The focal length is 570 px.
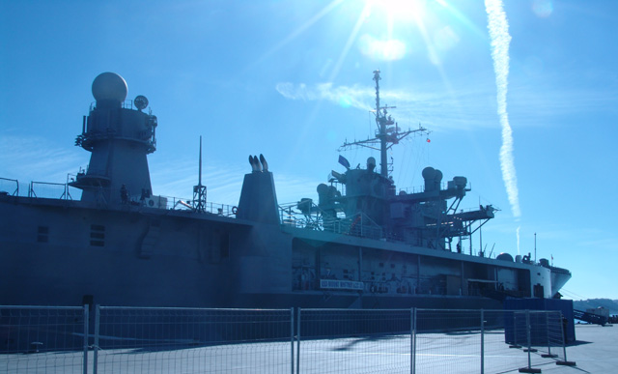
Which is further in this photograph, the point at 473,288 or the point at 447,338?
the point at 473,288

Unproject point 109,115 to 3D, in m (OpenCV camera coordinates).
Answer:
(-9.95, -3.57, 28.62)

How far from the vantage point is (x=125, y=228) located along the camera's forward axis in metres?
24.3

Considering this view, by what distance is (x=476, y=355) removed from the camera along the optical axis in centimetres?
1622

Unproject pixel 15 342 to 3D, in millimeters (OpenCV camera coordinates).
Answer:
(-9946, 5276, 19469)

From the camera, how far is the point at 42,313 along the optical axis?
2084 cm

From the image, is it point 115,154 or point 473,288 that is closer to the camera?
point 115,154

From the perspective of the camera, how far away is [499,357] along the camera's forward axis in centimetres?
1662

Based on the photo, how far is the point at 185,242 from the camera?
2630cm

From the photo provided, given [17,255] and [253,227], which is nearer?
[17,255]

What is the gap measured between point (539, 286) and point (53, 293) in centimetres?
4054

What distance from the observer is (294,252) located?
1201 inches

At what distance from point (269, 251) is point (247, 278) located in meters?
1.63

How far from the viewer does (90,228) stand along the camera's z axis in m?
23.4

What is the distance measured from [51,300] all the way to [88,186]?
6023 mm

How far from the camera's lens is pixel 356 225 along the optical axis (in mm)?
36969

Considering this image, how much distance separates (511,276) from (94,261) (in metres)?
38.0

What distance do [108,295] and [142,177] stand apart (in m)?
7.72

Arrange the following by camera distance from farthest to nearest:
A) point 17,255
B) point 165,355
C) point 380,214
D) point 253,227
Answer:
1. point 380,214
2. point 253,227
3. point 17,255
4. point 165,355

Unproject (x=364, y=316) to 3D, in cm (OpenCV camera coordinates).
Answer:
(299, 697, 3089)

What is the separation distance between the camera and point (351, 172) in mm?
41844

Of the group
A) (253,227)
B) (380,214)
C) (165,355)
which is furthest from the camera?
(380,214)

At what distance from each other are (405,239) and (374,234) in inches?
217
